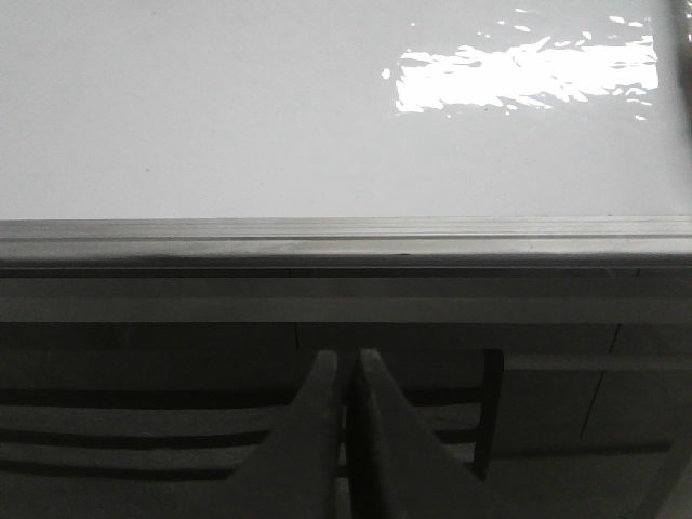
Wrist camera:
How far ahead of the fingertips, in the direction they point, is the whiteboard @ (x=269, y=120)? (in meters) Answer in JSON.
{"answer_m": 0.165}
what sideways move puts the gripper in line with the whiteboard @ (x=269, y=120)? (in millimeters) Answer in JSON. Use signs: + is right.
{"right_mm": -34}
